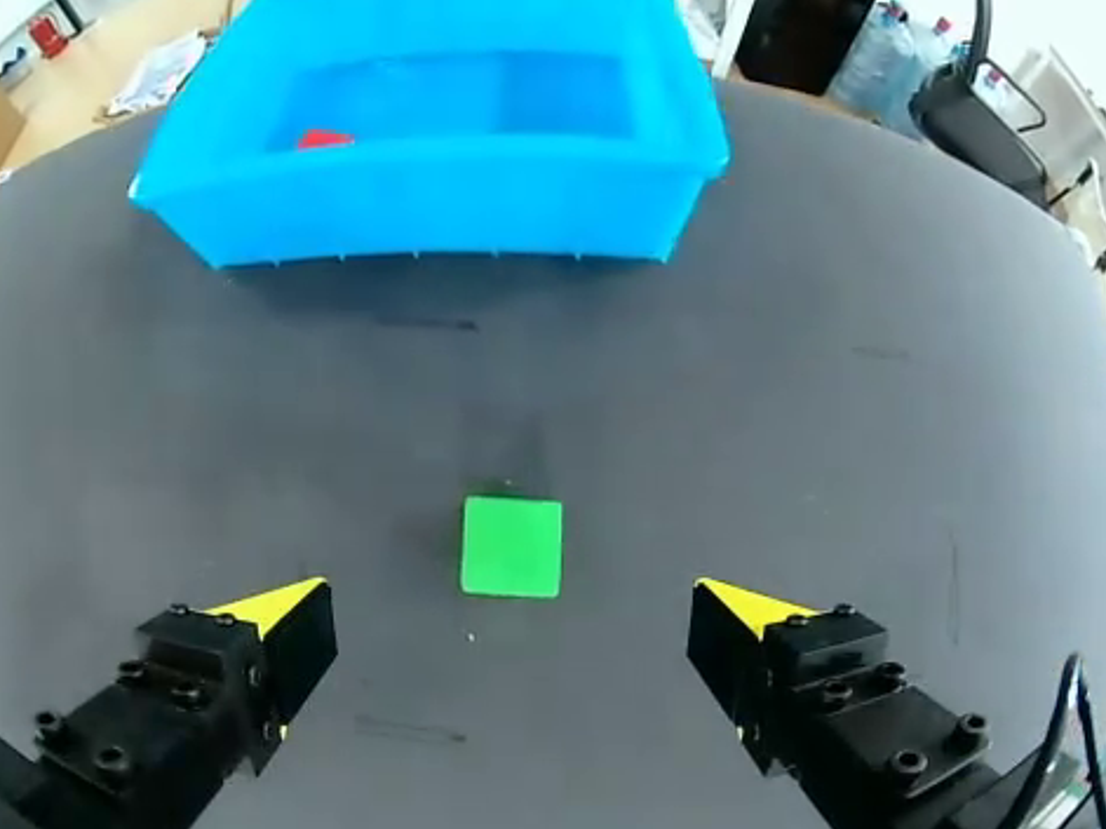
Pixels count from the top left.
nearest to cam (the green cube near (510, 536)|the blue plastic box near (522, 99)) = green cube
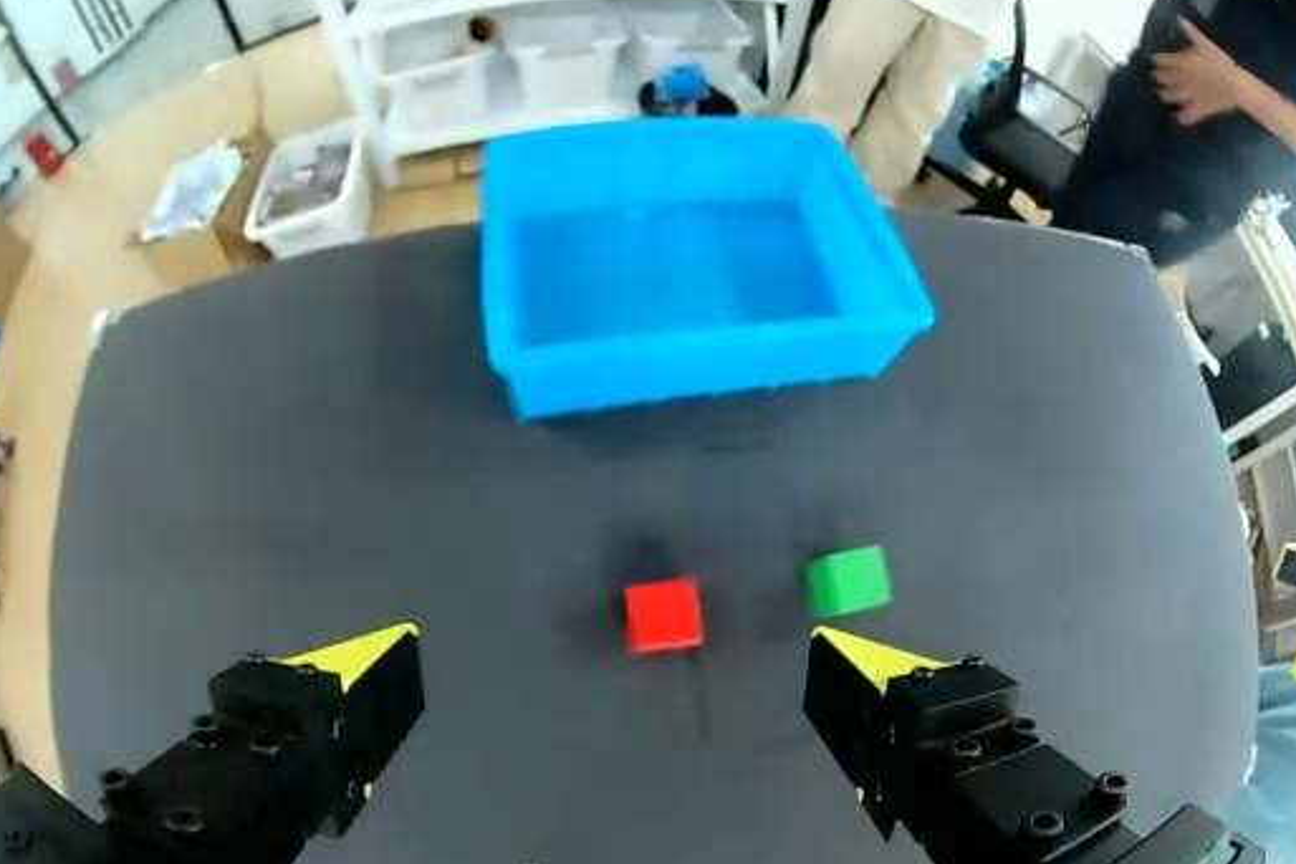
nearest to cam (the green cube near (847, 579)|the blue plastic box near (668, 261)) = green cube
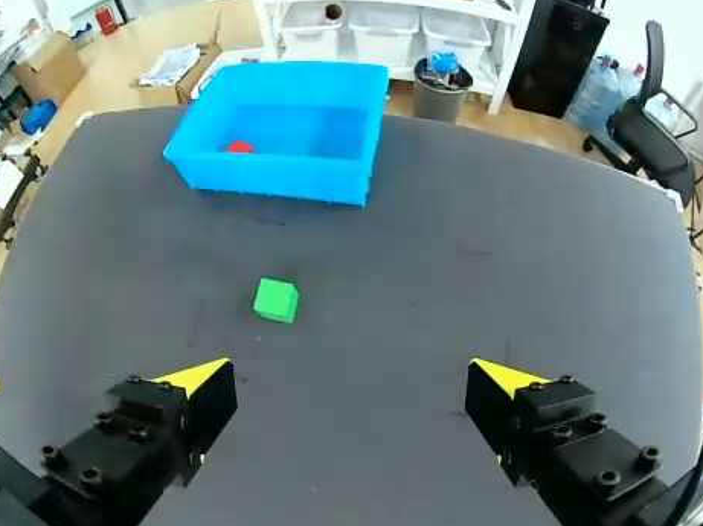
nearest to cam (the blue plastic box near (310, 116)|the green cube near (276, 301)) = green cube
